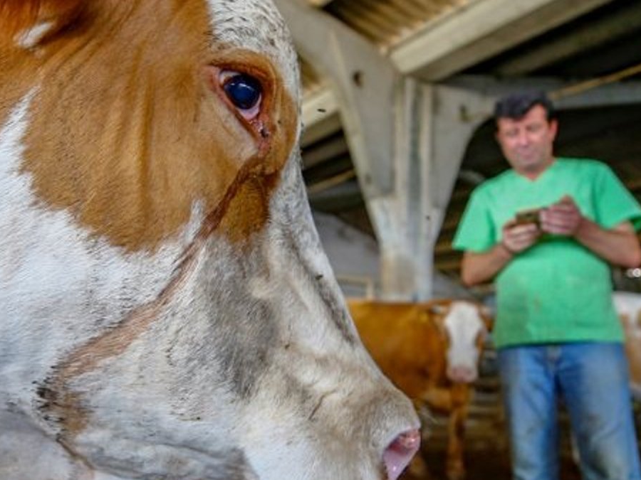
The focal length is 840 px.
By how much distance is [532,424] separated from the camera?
2.33 metres

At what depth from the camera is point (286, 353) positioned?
88 centimetres

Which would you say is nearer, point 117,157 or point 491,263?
point 117,157

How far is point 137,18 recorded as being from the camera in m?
0.84

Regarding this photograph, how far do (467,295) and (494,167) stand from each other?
22.2 ft

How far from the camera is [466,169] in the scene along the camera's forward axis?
36.8 feet

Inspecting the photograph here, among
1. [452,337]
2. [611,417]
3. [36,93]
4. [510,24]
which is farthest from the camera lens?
[452,337]

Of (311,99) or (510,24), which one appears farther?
(311,99)

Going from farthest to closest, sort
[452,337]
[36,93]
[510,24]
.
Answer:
[452,337] > [510,24] > [36,93]

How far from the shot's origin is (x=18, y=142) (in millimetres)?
768

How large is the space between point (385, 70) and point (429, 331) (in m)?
2.06

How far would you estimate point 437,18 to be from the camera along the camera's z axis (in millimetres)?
6110

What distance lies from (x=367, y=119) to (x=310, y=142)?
2755 mm

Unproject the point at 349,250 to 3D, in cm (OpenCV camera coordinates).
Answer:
(60, 22, 1768)

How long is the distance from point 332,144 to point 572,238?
7173 mm

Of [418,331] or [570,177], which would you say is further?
[418,331]

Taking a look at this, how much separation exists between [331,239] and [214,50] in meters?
16.4

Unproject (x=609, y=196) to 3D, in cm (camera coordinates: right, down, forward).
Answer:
(79, -12, 232)

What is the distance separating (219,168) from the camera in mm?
838

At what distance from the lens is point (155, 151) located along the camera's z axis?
80cm

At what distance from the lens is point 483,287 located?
16.0m

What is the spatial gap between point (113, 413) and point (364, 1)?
5.72 m

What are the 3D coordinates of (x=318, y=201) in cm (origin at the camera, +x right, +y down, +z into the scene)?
(-3, -63, 1376)
